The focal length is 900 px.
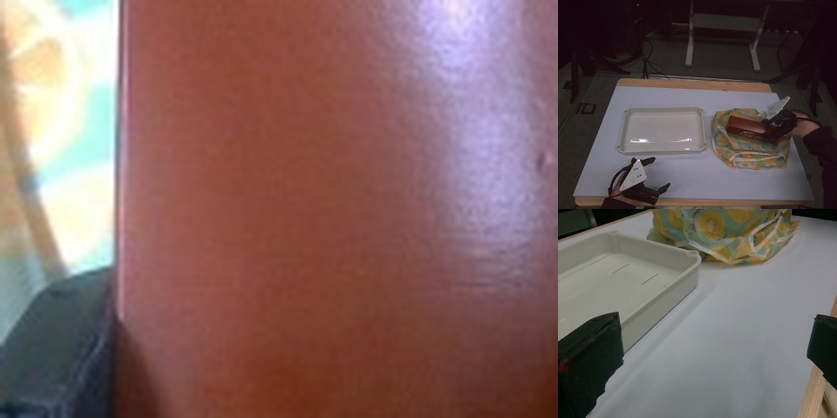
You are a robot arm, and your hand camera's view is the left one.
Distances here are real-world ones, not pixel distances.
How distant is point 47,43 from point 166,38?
118 mm

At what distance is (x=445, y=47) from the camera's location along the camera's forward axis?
3.73 inches

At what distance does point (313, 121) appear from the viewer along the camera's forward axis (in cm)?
9.2

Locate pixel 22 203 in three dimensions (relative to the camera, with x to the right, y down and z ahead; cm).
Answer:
(-5.5, -0.1, 19.0)

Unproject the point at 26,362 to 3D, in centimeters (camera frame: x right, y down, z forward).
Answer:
(-2.2, 1.3, 7.5)

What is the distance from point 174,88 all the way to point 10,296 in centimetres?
9.0

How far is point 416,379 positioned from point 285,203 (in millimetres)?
22

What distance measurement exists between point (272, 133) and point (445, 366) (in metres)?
0.029

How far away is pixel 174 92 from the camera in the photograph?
0.303 ft

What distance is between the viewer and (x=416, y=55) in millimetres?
94

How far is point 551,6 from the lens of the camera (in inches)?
3.78

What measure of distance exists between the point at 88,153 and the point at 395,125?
11.8cm

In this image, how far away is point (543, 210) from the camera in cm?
9.0

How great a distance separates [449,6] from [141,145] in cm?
3.5

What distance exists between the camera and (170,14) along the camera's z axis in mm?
95

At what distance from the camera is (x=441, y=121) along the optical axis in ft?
0.304

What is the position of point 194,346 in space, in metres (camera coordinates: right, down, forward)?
(-0.008, 0.013, 0.086)

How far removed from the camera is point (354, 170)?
9.1cm
